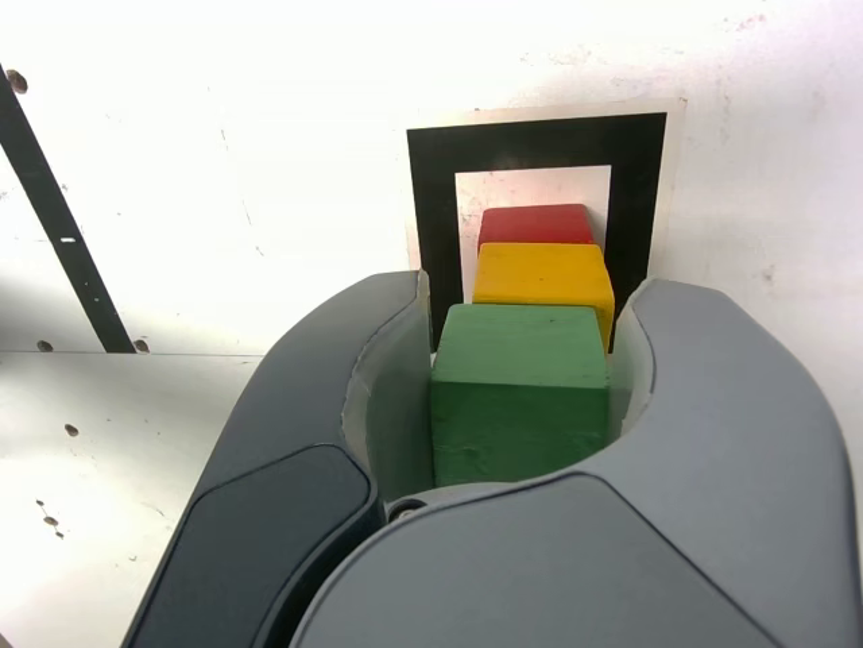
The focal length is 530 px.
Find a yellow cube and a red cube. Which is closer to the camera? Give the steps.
Yellow cube: at (542, 277), depth ≈ 15.9 cm
Red cube: at (536, 224), depth ≈ 20.2 cm
Depths: 15.9 < 20.2
Closer to the camera: yellow cube
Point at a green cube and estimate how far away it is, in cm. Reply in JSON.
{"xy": [519, 385], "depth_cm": 11.3}
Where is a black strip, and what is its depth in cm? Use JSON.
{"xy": [54, 218], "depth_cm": 25.7}
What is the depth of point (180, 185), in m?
0.237
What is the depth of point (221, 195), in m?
0.237
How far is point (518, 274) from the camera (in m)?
0.162
